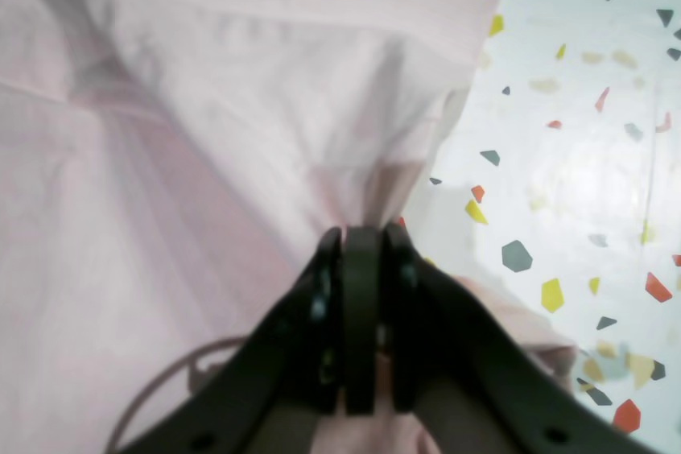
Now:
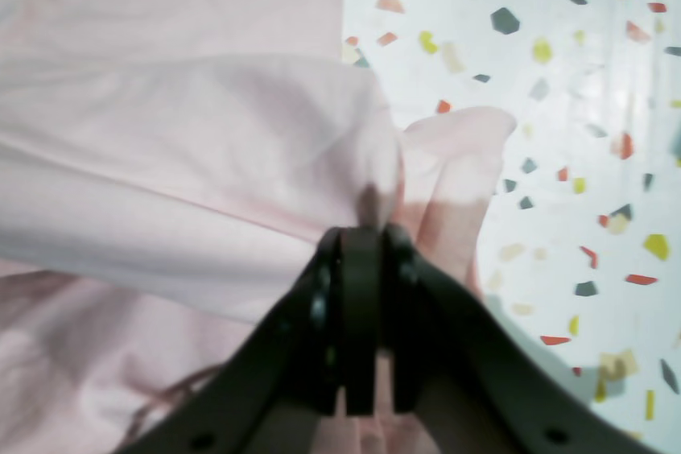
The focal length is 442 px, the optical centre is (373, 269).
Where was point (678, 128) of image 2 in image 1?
out of view
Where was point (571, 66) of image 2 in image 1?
[579, 323]
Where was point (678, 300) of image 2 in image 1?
out of view
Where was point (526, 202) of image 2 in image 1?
out of view
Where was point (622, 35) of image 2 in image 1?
[640, 293]
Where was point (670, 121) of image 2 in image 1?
out of view
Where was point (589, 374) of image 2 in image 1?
out of view
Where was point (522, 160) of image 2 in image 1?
hidden
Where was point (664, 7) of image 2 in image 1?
out of view
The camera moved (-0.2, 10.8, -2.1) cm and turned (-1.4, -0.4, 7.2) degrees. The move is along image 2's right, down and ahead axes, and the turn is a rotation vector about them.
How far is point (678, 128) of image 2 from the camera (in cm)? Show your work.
Same point in image 1: out of view, so can't triangulate
Estimated depth ≈ 21.7 cm
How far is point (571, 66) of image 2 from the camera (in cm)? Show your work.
Same point in image 1: (579, 323)
Lens distortion: small
Corrected for the turn = (579, 323) rotated by (1.4, 0.4, -7.2) degrees = (587, 286)
Disparity in y = 286 - 66 = 220 px
Pixels from centre = 286 - 269 = 17 px
Depth = (focal length × move down - pixels from centre × move ahead) / disparity = (442 × 10.8 - 17 × (-2.1)) / 220 = (4773.6 - (-35.7)) / 220 = 4809.3 / 220 = 21.9 cm
